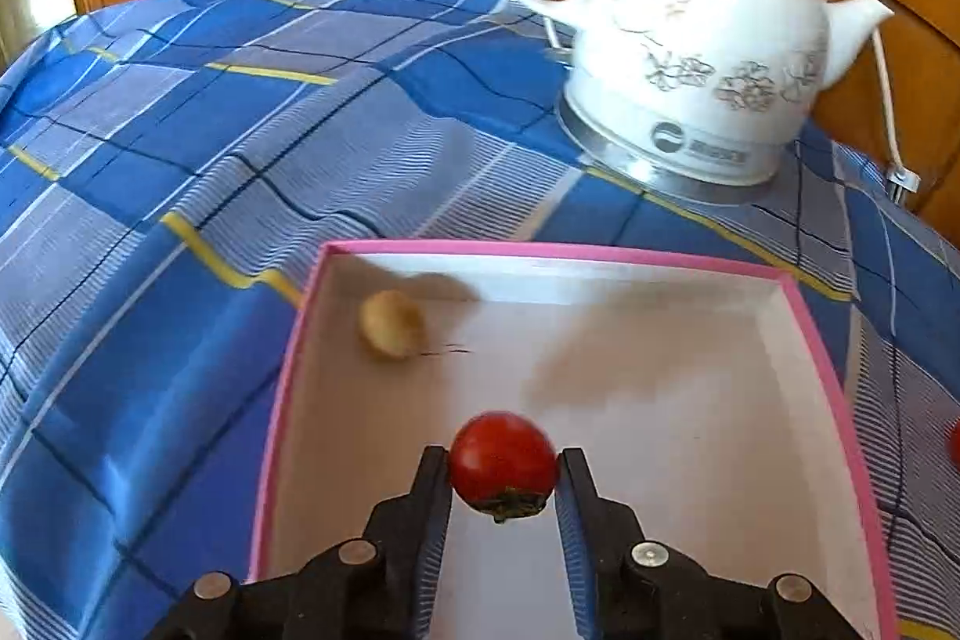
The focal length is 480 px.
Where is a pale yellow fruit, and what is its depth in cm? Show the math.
Pixel: (391, 324)
Opposite edges: (389, 289), (395, 359)
Apparent span = √((395 − 389)² + (359 − 289)²) = 70 px
Real span ≈ 2.3 cm
Distance = focal length × real span ÷ apparent span = 480 × 2.3 ÷ 70 = 15.8 cm
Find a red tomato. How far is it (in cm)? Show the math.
Pixel: (503, 465)
Opposite edges: (480, 512), (526, 419)
Apparent span = √((526 − 480)² + (512 − 419)²) = 104 px
Real span ≈ 2.5 cm
Distance = focal length × real span ÷ apparent span = 480 × 2.5 ÷ 104 = 11.5 cm
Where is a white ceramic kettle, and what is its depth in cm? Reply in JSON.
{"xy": [702, 48], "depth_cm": 18.4}
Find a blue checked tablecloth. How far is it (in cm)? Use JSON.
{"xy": [154, 166], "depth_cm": 22.9}
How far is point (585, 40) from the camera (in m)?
0.228
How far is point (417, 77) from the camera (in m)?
0.265
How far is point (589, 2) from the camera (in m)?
0.213
